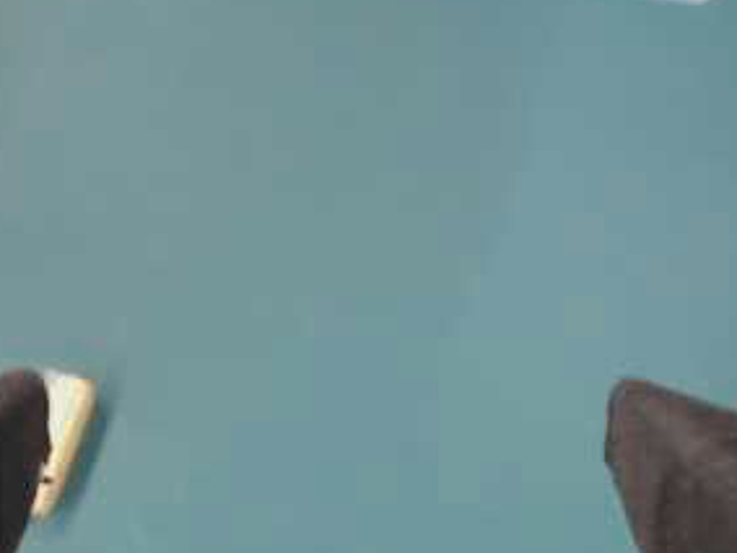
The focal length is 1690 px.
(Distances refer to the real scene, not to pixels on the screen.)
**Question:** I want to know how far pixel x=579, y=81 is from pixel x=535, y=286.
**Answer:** 43 millimetres

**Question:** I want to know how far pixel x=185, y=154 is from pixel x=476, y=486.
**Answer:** 84 millimetres

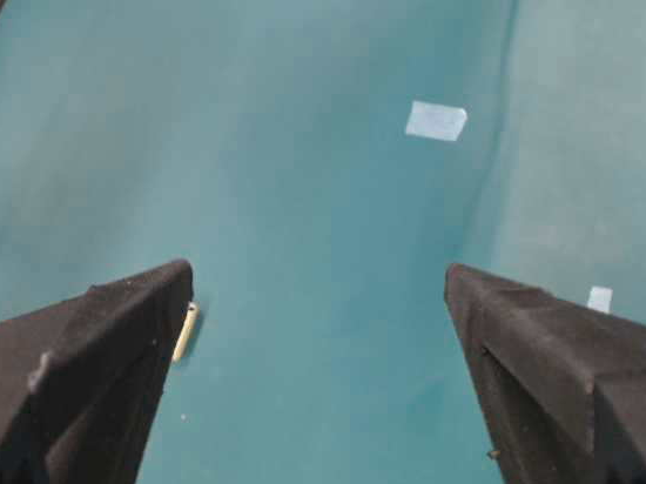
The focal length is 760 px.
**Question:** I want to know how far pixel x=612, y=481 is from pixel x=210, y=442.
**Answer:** 248 millimetres

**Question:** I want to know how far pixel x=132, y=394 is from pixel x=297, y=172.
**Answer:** 232 millimetres

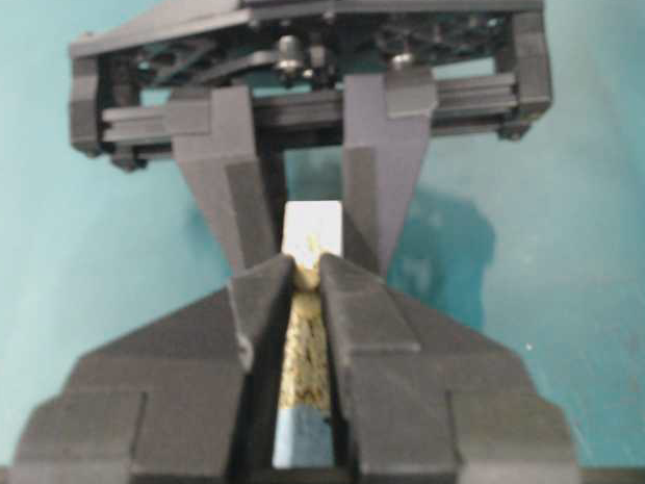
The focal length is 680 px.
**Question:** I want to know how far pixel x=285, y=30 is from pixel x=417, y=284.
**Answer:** 96 millimetres

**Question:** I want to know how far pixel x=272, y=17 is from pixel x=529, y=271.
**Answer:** 122 millimetres

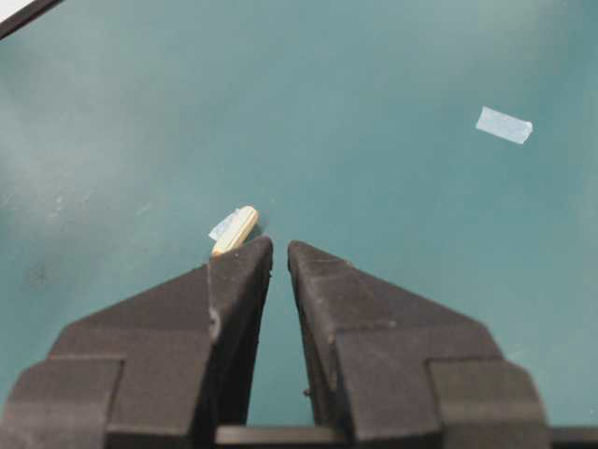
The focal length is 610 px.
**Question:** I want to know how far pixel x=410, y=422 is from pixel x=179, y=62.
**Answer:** 236 millimetres

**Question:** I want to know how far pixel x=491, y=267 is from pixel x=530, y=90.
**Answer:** 124 millimetres

